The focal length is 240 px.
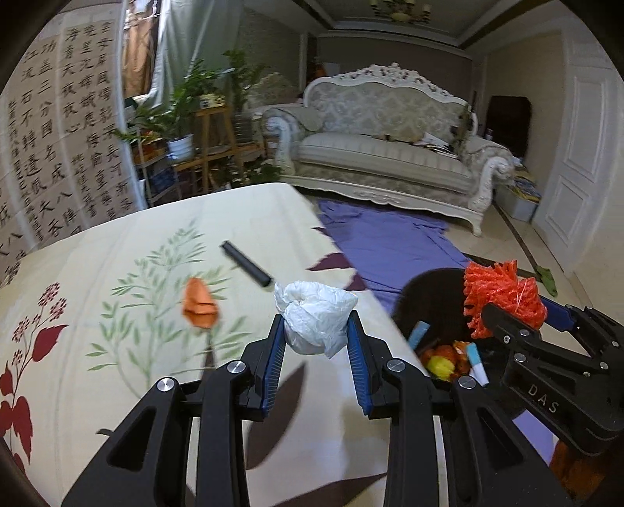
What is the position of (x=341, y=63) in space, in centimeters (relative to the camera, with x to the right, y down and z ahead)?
(58.3, -442.4, 394.9)

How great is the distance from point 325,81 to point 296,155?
1047 millimetres

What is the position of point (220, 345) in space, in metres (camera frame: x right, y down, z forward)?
(-0.078, 0.068, 0.176)

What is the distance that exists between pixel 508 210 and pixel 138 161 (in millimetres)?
3248

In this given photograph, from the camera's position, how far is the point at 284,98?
3.080 metres

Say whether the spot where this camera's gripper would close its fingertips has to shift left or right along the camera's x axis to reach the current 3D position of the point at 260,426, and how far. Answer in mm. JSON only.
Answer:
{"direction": "left", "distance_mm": 37}

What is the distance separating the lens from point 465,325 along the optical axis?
38.5cm

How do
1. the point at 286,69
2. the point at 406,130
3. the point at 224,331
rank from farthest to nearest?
1. the point at 286,69
2. the point at 406,130
3. the point at 224,331

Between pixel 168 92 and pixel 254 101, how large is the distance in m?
1.954

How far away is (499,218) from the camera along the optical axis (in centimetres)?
183.1

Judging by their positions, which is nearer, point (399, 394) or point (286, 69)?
point (399, 394)

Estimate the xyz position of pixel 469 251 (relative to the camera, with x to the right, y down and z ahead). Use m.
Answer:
(1.018, -0.069, 1.350)

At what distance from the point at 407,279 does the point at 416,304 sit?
0.823 metres

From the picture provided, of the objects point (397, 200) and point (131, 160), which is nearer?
point (131, 160)

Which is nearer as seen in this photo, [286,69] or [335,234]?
[335,234]

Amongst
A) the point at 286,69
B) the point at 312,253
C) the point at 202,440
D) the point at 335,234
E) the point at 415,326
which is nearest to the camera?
the point at 202,440

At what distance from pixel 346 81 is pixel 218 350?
96.77 inches

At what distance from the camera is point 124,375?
13.9 cm

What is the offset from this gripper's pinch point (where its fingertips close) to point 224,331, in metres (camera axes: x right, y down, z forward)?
(-0.078, 0.024, 0.058)

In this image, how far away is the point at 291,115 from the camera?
1.469 metres

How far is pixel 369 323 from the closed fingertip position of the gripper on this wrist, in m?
0.084

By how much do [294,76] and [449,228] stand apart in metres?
4.103

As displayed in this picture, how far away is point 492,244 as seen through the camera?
144.5 cm

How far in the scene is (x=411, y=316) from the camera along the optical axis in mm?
368

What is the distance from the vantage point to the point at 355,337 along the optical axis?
96 millimetres

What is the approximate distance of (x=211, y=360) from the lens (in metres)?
0.165

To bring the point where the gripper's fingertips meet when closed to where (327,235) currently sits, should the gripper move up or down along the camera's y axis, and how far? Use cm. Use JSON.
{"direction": "up", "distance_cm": 6.9}
